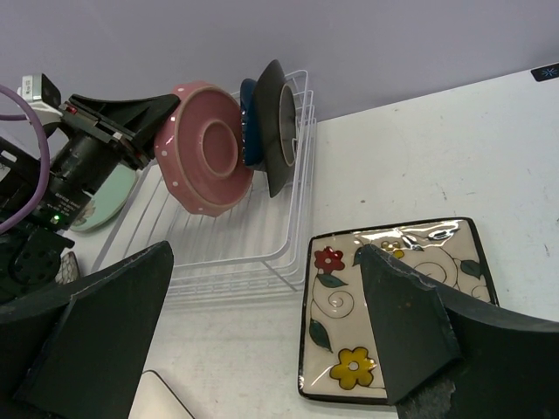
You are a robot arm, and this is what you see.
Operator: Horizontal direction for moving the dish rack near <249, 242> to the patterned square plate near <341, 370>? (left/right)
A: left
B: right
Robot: B
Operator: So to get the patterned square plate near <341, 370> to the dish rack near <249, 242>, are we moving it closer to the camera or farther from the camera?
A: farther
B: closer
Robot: A
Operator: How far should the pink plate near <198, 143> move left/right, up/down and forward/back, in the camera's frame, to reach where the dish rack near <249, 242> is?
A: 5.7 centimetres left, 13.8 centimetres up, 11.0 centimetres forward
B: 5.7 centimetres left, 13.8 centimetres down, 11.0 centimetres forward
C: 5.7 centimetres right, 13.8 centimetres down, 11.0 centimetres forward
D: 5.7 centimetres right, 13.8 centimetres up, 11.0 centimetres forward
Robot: C
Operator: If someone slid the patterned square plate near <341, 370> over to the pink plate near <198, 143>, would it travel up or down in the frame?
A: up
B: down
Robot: A
